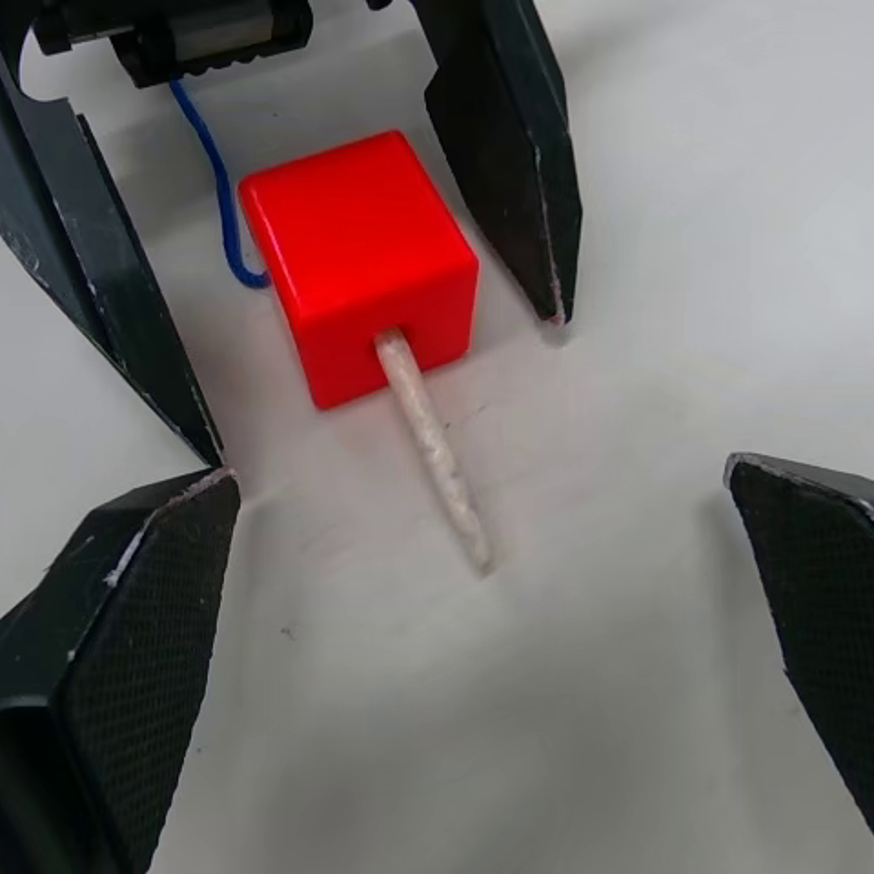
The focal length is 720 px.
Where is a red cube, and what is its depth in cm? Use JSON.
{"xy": [366, 250], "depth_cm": 10.3}
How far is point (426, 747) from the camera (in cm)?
9.7
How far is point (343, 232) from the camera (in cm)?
10.4
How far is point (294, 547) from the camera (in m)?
0.11
